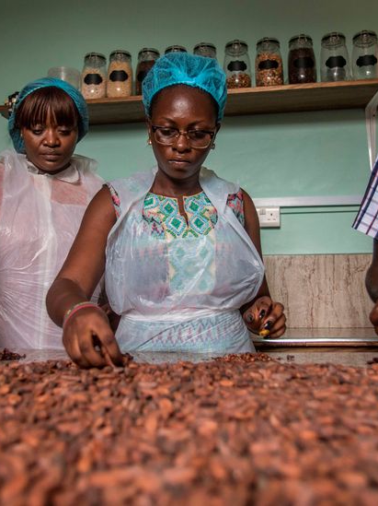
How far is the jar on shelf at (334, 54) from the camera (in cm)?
268.8
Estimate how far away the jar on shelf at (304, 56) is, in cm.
266.0
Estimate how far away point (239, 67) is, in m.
2.72
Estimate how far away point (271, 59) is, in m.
2.69
